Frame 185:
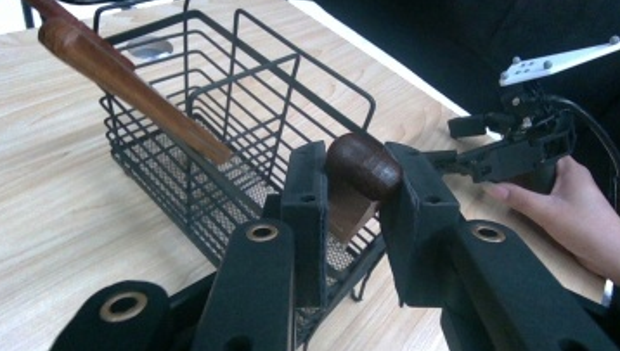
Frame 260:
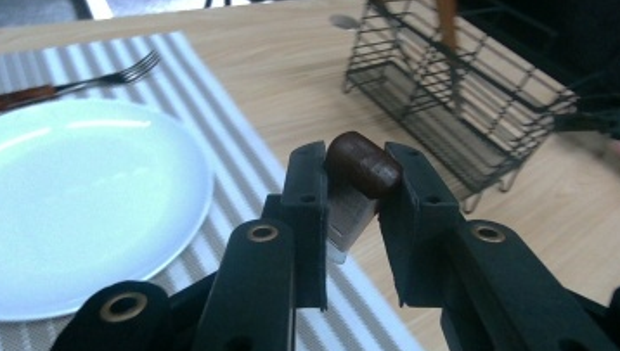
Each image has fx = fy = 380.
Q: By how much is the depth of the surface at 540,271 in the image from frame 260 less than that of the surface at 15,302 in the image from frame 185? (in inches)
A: 6.9 inches.
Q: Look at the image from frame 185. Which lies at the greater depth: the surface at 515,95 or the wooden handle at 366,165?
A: The surface at 515,95.
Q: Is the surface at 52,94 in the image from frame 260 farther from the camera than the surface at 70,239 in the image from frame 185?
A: Yes.
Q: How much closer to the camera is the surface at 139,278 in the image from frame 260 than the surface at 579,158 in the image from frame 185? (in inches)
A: 34.2 inches.
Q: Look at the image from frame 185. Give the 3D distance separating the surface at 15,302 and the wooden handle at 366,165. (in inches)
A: 10.1 inches.
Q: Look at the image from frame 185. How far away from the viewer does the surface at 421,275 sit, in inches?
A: 3.2 inches.
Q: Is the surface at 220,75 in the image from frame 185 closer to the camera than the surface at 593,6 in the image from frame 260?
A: Yes.
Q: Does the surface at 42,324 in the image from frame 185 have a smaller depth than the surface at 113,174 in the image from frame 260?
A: Yes.
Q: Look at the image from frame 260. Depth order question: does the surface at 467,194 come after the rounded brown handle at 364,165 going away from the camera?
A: Yes.
